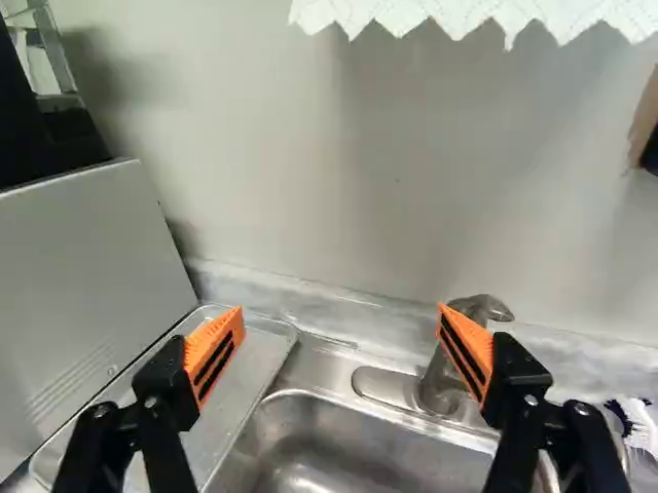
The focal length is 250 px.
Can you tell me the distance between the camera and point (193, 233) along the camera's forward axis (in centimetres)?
50.8

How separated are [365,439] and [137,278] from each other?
443 millimetres

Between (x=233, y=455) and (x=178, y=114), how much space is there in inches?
19.83

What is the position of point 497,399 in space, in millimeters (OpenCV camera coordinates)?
(74, 66, 112)

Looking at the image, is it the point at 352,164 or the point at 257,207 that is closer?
the point at 352,164

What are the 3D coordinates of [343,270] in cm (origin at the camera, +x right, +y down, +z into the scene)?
(0.9, 2.5, 43.8)

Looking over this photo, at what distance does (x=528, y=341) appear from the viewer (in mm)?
369

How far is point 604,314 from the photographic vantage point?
337 mm

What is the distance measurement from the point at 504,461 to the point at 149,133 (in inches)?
22.81

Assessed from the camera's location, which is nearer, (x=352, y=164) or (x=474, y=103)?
(x=474, y=103)

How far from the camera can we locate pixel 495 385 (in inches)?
4.43

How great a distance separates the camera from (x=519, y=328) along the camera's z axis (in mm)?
378

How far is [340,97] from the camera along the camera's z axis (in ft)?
0.991

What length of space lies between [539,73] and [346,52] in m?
0.202

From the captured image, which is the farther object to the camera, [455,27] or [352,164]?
[352,164]

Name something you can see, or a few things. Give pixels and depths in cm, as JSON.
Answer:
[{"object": "faucet", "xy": [444, 370], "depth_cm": 30.1}, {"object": "tray", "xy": [263, 354], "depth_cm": 44.4}]

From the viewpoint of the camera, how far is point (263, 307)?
51.2 centimetres

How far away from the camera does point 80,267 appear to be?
31.1cm
